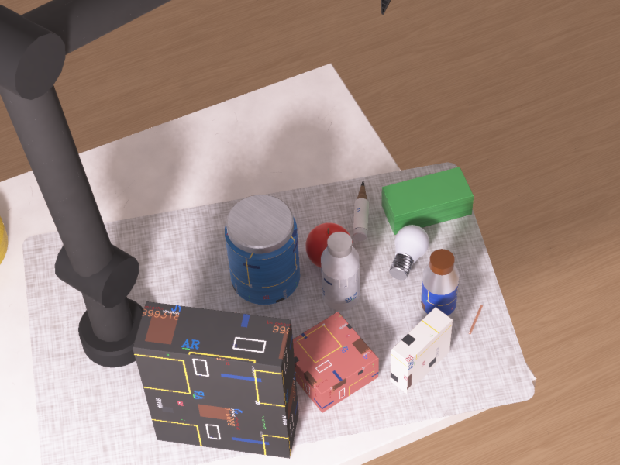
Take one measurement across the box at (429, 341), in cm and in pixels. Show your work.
Actual span ≈ 10.7 cm
Edges: (390, 379), (452, 319)
Apparent span = √((452 − 390)² + (379 − 319)²) = 86 px
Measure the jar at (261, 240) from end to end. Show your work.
Actual span ≈ 14.5 cm
Edges: (258, 194), (266, 304)
Apparent span = √((266 − 258)² + (304 − 194)²) = 110 px
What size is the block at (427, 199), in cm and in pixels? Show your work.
Actual span ≈ 11.5 cm
Edges: (385, 211), (469, 189)
Apparent span = √((469 − 385)² + (211 − 189)²) = 87 px
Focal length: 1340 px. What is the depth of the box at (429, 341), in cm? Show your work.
Distance = focal length × actual span ÷ apparent span = 1340 × 10.7 ÷ 86 = 166.7 cm
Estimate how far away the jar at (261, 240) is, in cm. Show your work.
Distance = focal length × actual span ÷ apparent span = 1340 × 14.5 ÷ 110 = 176.6 cm
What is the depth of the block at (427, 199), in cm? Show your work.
Distance = focal length × actual span ÷ apparent span = 1340 × 11.5 ÷ 87 = 177.1 cm
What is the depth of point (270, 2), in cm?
290.7
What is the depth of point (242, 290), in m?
1.693
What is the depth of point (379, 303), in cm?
170.6
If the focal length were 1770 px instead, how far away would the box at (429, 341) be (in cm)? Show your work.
Distance = focal length × actual span ÷ apparent span = 1770 × 10.7 ÷ 86 = 220.2 cm
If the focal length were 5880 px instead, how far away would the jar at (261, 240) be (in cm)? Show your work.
Distance = focal length × actual span ÷ apparent span = 5880 × 14.5 ÷ 110 = 775.1 cm
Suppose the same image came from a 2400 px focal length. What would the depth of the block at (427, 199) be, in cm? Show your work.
Distance = focal length × actual span ÷ apparent span = 2400 × 11.5 ÷ 87 = 317.2 cm
